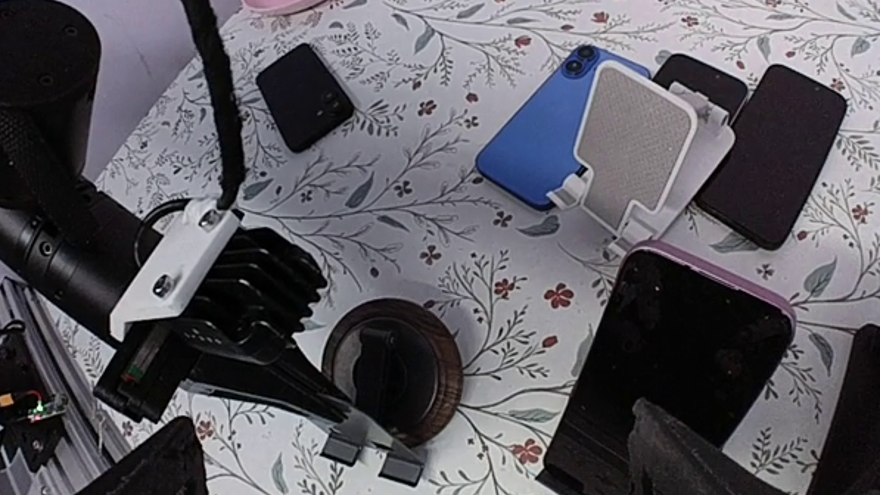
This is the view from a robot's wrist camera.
<question>Tell me the horizontal and vertical moves to align the end effector with the white stand near <637, 149>.</question>
<answer>right 12.0cm; up 0.1cm</answer>
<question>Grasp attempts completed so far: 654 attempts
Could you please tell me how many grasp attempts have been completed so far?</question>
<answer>So far, 654 grasp attempts have been completed.</answer>
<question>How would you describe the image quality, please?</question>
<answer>Slightly soft and grainy</answer>
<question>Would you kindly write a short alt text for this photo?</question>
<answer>A black robot gripper reaches over a floral-patterned table with several phones and a white folding stand.</answer>
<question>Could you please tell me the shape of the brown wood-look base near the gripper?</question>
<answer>It is round, like a disc.</answer>
